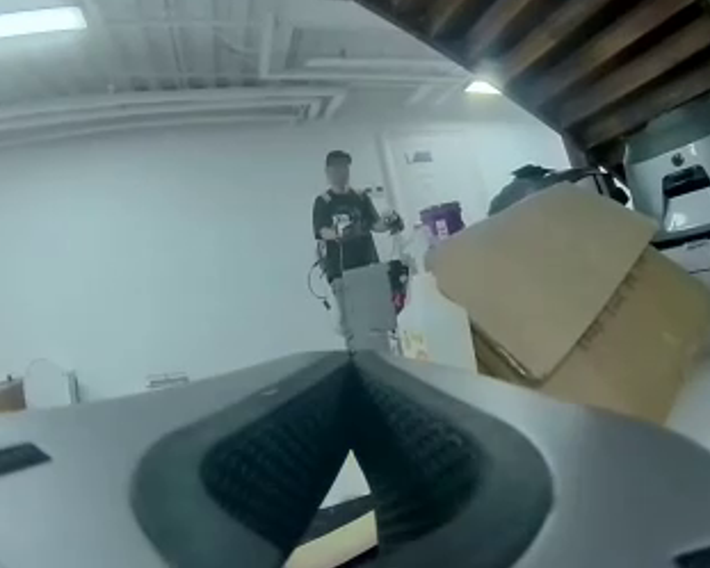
At which pixel can you see any walls, and how far away, in m?
(85, 261), 2.4 m
dist the surface at (78, 302) to the surface at (122, 370) (m)? No need to be exact.
0.6
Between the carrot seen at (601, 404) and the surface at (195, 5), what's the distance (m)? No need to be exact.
not in view
